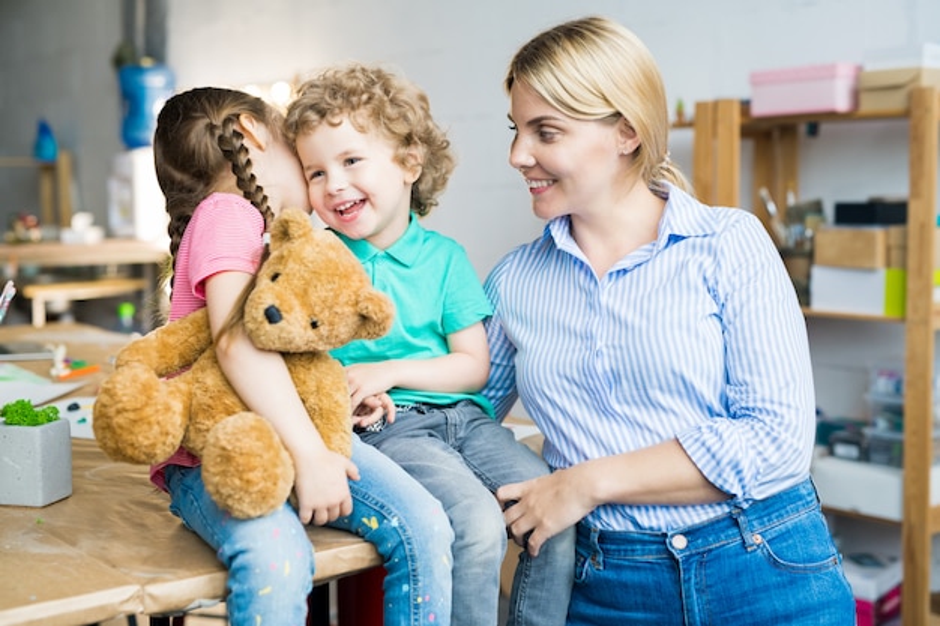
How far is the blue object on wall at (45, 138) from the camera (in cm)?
571.9
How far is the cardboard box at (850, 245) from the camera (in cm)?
249.8
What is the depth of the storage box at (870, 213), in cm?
252.5
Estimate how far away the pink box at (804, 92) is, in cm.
251.8
